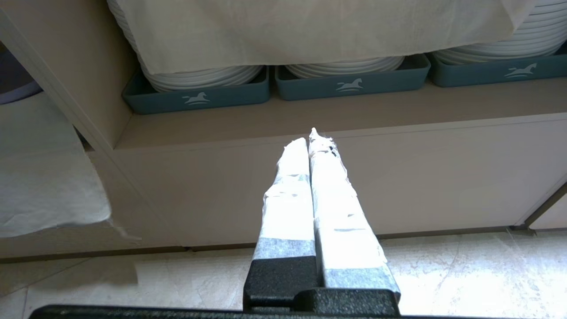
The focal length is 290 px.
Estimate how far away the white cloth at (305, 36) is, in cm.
41.3
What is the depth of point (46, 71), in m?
0.35
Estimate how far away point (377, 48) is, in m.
0.42
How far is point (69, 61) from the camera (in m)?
0.38
